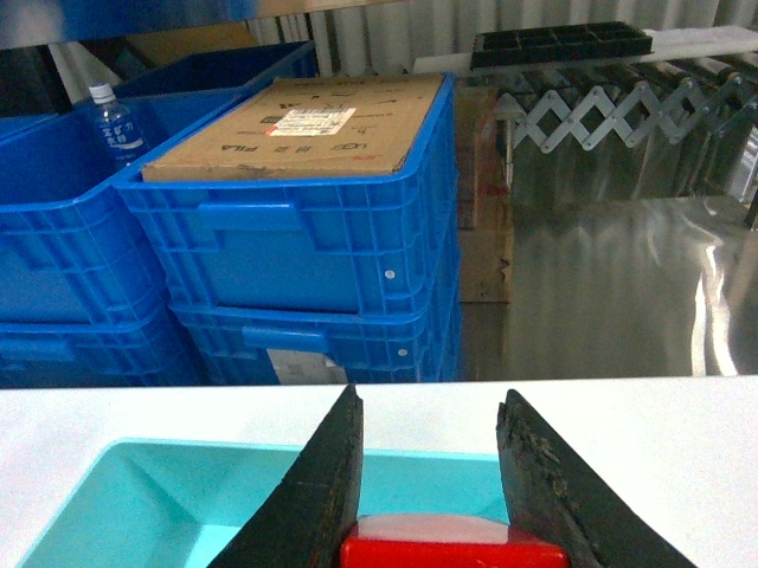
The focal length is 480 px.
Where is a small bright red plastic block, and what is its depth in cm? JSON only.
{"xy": [383, 541], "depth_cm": 7.0}
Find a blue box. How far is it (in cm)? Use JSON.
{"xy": [335, 245], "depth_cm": 46.7}
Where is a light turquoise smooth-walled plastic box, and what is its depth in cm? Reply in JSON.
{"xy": [156, 503], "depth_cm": 37.1}
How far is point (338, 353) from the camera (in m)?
0.552
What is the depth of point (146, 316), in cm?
54.9
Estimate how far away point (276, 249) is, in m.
0.485
